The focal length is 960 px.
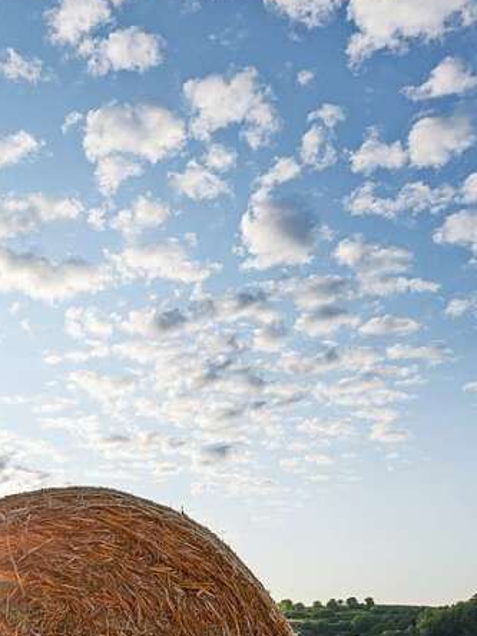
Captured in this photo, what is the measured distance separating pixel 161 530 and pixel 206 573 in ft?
0.84

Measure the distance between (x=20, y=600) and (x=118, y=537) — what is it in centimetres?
50

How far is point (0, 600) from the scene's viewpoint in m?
3.32

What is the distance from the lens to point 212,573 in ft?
12.6

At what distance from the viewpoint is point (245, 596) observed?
3.90 m

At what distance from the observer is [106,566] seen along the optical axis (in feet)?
11.7

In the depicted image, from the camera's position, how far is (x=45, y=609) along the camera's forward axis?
3.33 m

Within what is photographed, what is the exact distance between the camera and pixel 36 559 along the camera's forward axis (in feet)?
11.4

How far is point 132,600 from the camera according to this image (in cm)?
352

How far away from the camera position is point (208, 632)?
3643 millimetres

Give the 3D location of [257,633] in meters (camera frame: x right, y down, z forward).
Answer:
(0.08, 1.30, 3.82)

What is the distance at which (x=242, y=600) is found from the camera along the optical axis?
386 cm

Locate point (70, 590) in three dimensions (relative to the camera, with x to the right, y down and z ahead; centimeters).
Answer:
(-62, 102, 340)

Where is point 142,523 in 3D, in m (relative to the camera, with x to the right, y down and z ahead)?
(-0.39, 0.85, 3.82)

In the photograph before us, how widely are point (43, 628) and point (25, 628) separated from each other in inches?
2.7
